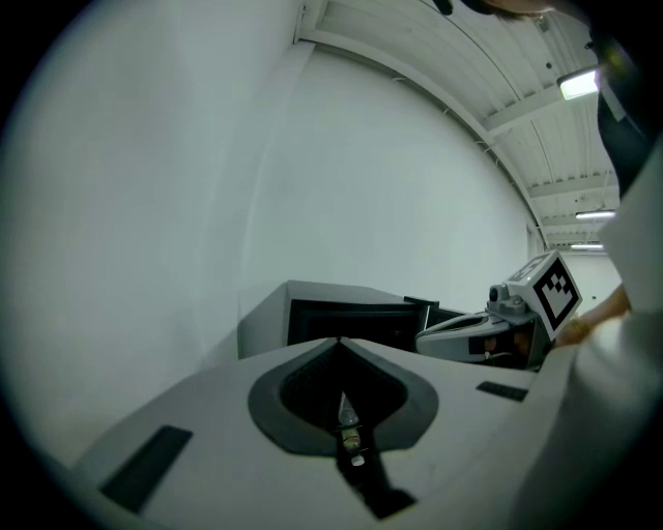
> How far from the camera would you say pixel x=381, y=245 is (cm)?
74.9
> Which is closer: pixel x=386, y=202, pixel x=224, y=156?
pixel x=224, y=156
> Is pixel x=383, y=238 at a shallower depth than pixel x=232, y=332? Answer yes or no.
no
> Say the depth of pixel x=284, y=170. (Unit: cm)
60.1
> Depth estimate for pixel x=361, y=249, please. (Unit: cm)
71.6
